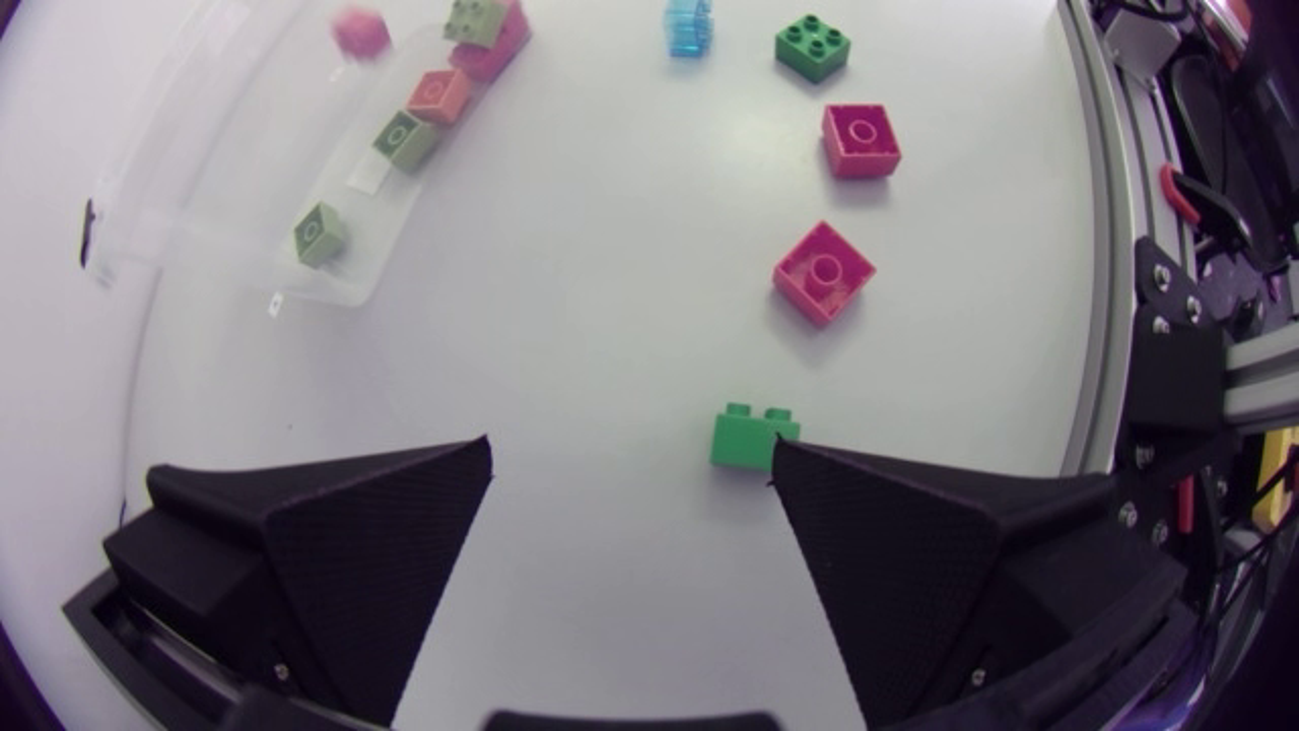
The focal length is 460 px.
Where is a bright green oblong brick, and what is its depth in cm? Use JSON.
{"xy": [756, 435], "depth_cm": 16.0}
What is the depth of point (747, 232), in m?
0.21
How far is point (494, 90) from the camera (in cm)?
26.4
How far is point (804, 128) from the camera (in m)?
0.21
